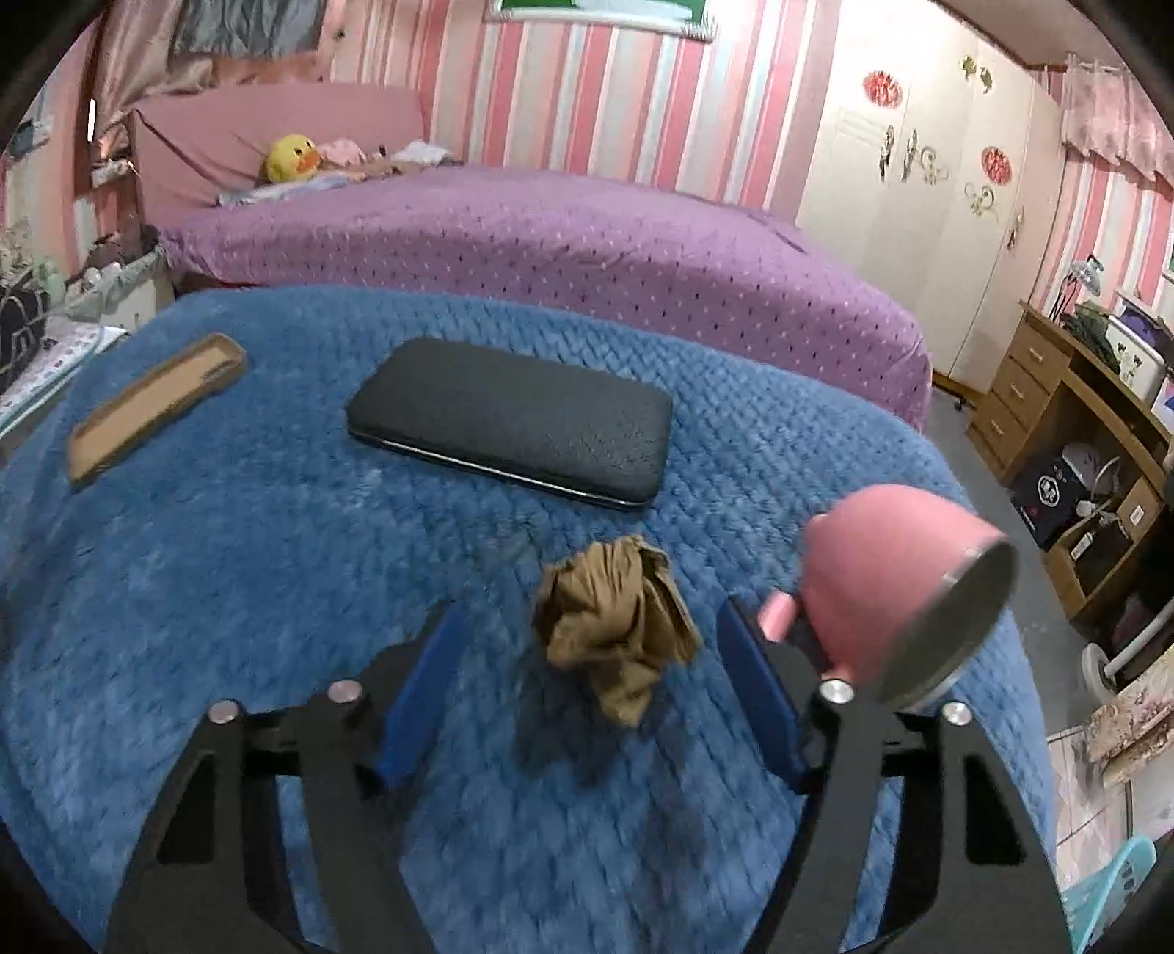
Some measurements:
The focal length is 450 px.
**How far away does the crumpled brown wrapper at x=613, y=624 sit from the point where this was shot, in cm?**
11.3 cm

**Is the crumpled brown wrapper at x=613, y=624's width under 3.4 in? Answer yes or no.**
yes

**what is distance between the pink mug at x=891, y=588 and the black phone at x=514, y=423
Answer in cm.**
16.5 cm

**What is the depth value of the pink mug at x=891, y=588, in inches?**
4.3 in

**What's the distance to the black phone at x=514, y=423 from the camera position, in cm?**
20.3 cm

